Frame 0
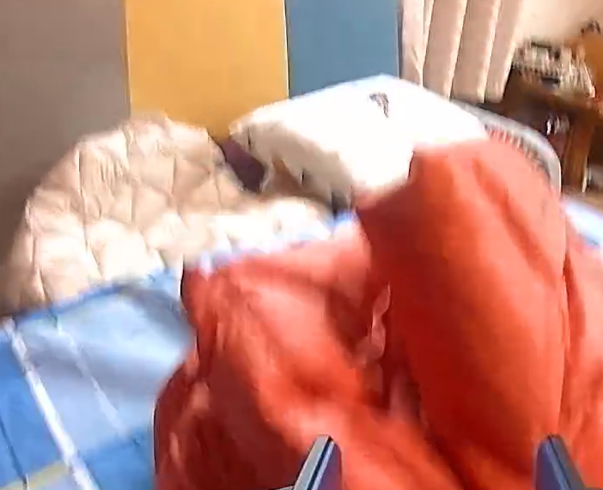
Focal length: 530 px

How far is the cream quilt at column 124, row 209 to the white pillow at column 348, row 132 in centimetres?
~40.2 centimeters

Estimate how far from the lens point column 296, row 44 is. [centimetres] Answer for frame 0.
~119.1 centimeters

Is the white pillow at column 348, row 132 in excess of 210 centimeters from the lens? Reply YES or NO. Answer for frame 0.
NO

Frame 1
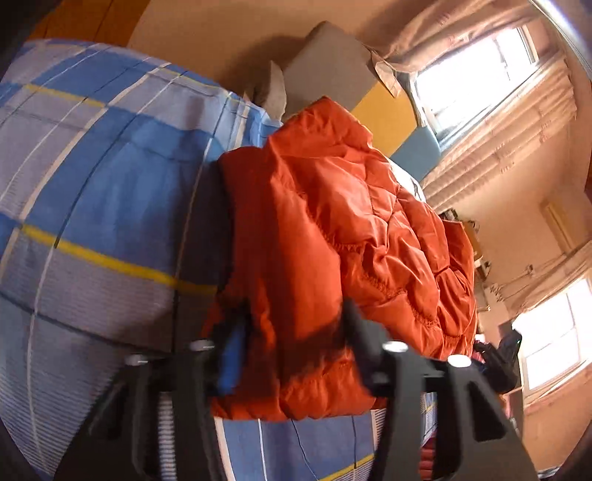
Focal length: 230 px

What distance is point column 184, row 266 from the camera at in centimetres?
~14.2 centimeters

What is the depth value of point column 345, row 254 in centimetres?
~11.5 centimeters

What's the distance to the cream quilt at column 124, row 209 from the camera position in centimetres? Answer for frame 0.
~83.9 centimeters

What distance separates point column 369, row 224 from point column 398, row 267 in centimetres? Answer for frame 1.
~3.1 centimeters

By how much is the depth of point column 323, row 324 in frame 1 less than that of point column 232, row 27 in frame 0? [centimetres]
99.5 centimeters

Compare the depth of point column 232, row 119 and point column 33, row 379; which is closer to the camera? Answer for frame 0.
point column 33, row 379

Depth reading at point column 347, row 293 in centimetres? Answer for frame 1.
~11.3 centimeters

